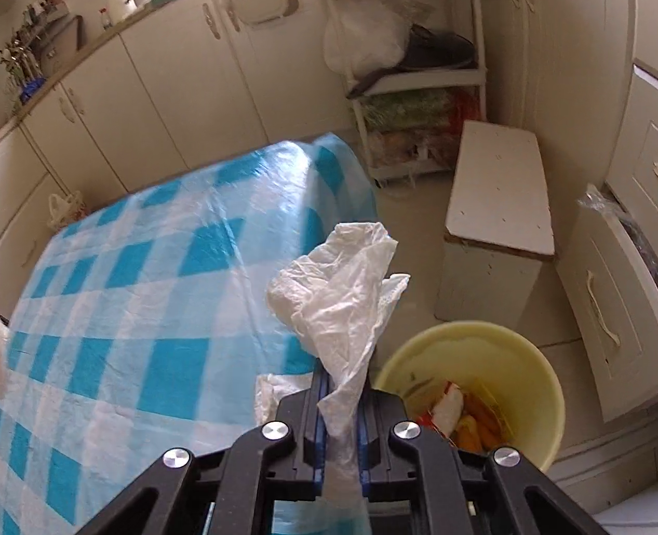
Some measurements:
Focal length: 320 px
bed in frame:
False.
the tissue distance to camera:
107 millimetres.
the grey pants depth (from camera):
Not found.
